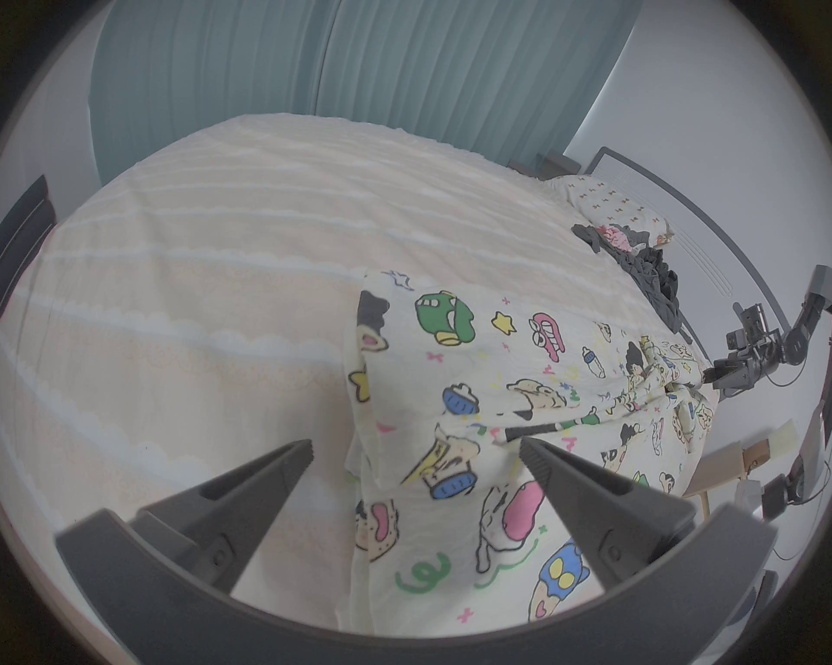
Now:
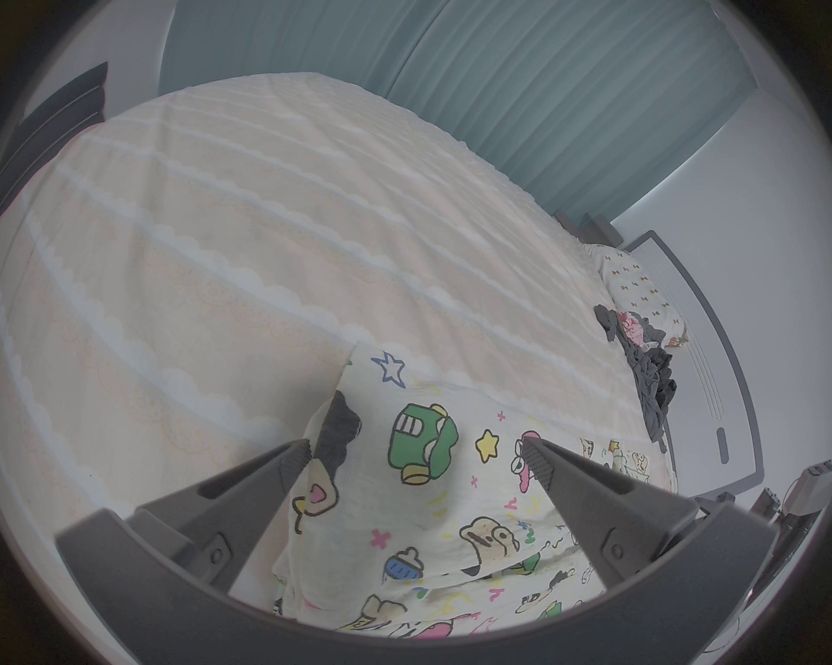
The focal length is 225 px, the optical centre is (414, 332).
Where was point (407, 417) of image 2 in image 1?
[424, 299]
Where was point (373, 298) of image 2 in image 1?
[368, 247]
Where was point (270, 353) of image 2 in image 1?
[300, 297]
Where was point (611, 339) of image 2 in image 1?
[597, 250]
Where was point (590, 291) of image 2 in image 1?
[563, 216]
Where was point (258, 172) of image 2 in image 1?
[239, 195]
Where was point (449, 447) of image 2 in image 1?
[468, 320]
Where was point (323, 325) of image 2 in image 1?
[336, 271]
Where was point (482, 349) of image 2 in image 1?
[472, 265]
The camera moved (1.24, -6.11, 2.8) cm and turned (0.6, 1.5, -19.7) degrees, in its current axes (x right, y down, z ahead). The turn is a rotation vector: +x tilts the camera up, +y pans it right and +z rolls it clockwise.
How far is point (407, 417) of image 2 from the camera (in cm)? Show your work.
In image 1: (424, 299)
Lens distortion: small
With the camera's turn undone = (424, 299) rotated by (-0.6, -1.5, 19.7) degrees = (428, 306)
Shift in y = 306 - 417 = -111 px
Pixels from centre = 306 - 332 = -26 px
Depth = (focal length × move down - pixels from centre × move ahead) / shift = (225 × (-6.11) - (-26) × 2.8) / (-111) = (-1374.75 - (-72.8)) / (-111) = -1301.95 / (-111) = 11.7 cm
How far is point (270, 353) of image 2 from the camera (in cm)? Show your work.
In image 1: (300, 297)
Lens distortion: too large to triangulate
Estimated depth ≈ 11.6 cm
